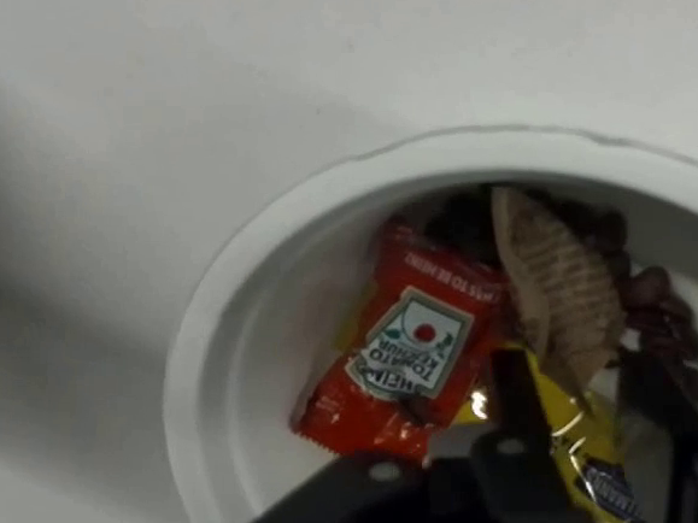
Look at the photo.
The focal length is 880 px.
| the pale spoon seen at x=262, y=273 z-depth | pale spoon not found |
| pixel of the brown sachet | x=562, y=284 |
| the spot at pixel x=315, y=40 camera range | 7.7 inches |
| white bowl position in the image | x=544, y=148 |
| red ketchup packet position in the image | x=408, y=344 |
